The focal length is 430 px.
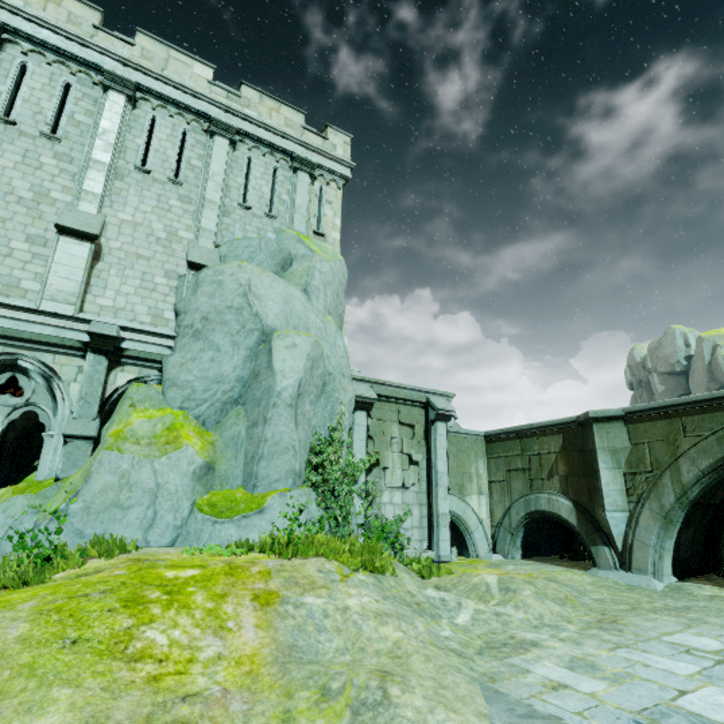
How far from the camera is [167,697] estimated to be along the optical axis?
414 cm

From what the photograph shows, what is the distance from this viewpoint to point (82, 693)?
13.0ft

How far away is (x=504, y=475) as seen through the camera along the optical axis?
660 inches

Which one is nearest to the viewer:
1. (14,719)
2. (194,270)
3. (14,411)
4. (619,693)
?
(14,719)

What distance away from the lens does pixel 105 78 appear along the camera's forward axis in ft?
44.7

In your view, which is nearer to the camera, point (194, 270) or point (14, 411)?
point (14, 411)

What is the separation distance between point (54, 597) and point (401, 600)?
4991 millimetres

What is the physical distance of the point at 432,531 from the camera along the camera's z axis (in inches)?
586

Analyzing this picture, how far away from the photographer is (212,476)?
412 inches

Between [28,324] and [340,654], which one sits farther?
[28,324]

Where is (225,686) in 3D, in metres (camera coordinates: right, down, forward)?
(-1.37, 3.28, 4.40)

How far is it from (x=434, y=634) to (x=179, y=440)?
6.97 metres

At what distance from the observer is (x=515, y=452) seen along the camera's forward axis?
16.5m

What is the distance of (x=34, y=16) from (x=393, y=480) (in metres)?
17.9

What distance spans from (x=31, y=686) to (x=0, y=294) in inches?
398

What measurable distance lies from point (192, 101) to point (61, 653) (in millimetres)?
16323

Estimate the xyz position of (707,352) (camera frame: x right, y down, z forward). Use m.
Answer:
(32.78, -0.87, 39.85)

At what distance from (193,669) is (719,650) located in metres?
7.56

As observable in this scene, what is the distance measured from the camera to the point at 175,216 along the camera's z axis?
45.7ft

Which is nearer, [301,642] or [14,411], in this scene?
[301,642]

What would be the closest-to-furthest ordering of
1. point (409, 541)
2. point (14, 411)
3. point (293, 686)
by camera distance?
point (293, 686), point (14, 411), point (409, 541)

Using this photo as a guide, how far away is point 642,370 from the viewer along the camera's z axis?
5418 cm

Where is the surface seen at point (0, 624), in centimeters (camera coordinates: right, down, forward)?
(-374, 273, 460)
